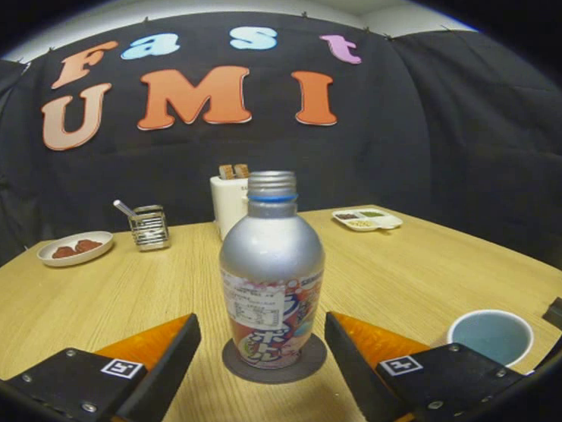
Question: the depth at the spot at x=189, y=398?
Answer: 12.4 centimetres

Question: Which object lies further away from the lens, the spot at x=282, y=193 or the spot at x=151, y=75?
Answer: the spot at x=151, y=75

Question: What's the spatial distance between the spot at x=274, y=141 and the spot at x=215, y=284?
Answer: 52.0 centimetres

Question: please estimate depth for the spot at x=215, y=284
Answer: 31.1 centimetres

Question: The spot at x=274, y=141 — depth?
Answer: 69.5 centimetres

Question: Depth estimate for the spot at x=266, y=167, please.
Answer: 70.7 centimetres

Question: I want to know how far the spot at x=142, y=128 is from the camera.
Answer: 57.5 centimetres

